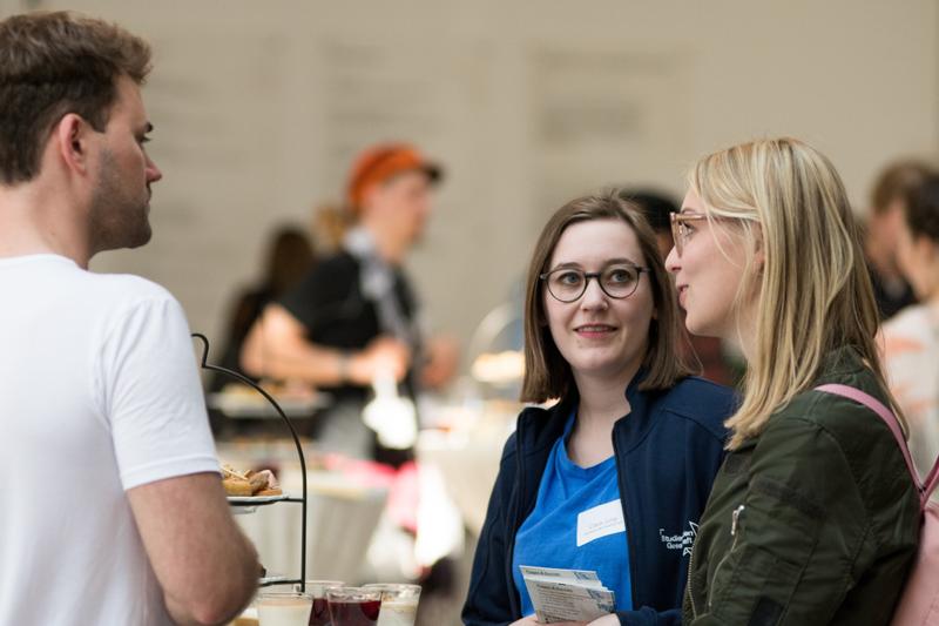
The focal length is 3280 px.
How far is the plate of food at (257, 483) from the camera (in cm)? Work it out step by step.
Endpoints: (225, 490), (281, 490)
Actual size: about 6.3 cm
Size in pixels = 281 - 225 = 56 px
Depth = focal length * actual size / size in pixels = 3280 * 6.3 / 56 = 369.0 cm
